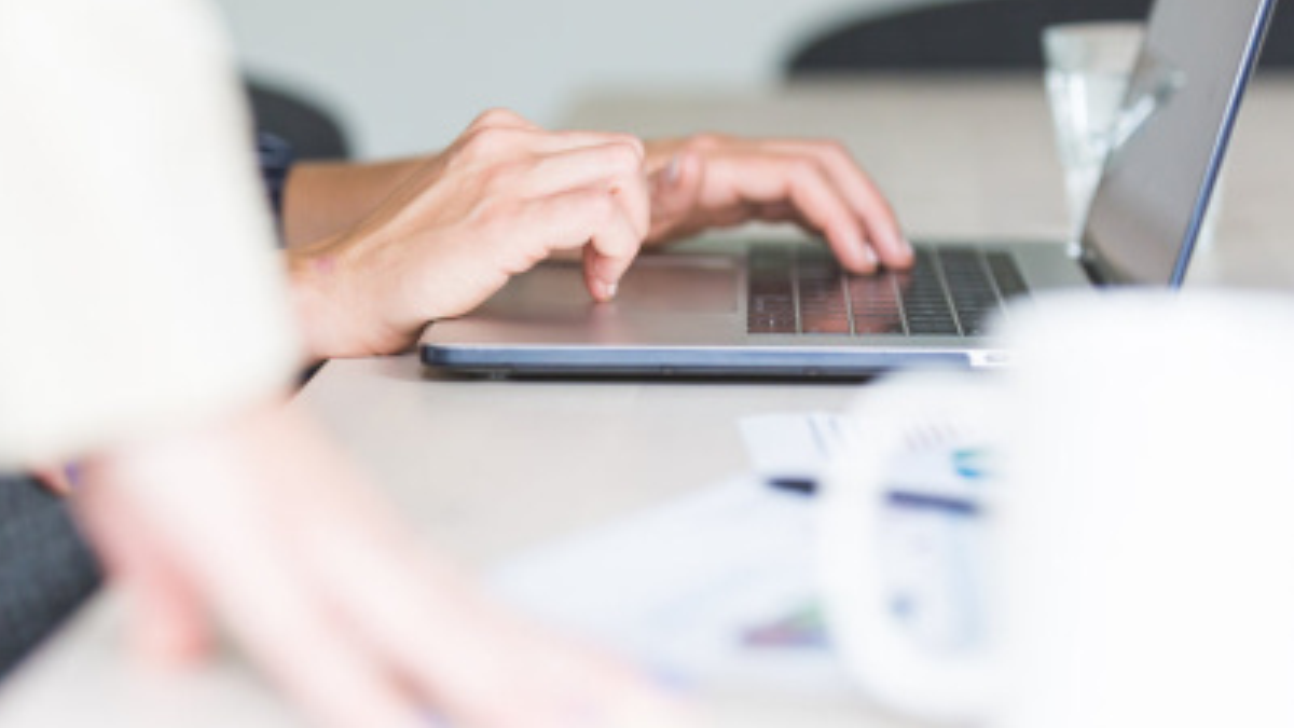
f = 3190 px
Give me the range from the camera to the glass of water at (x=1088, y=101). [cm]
Relative to the camera, the glass of water at (x=1088, y=101) sits at a depth of 132 cm.
